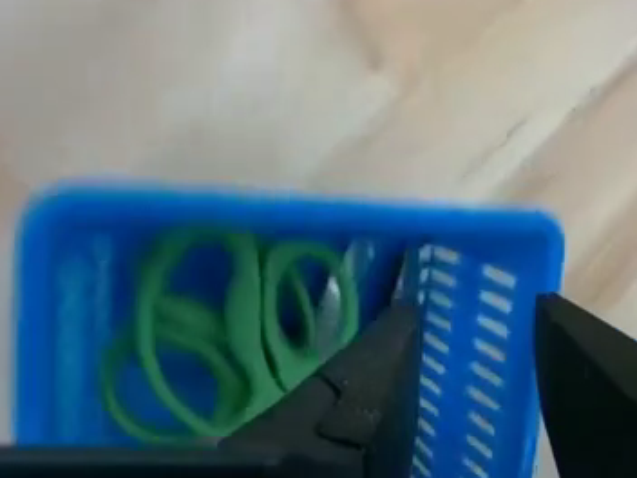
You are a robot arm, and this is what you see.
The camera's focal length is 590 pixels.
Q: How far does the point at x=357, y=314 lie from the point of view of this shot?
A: Approx. 17.9 cm
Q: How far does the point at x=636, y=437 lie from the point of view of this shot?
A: Approx. 6.1 cm
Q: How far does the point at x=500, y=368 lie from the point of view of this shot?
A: Approx. 15.7 cm
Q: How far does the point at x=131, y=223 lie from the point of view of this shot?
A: Approx. 11.4 cm
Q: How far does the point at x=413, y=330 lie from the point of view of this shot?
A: Approx. 8.8 cm
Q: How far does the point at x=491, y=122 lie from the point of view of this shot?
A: Approx. 18.8 cm
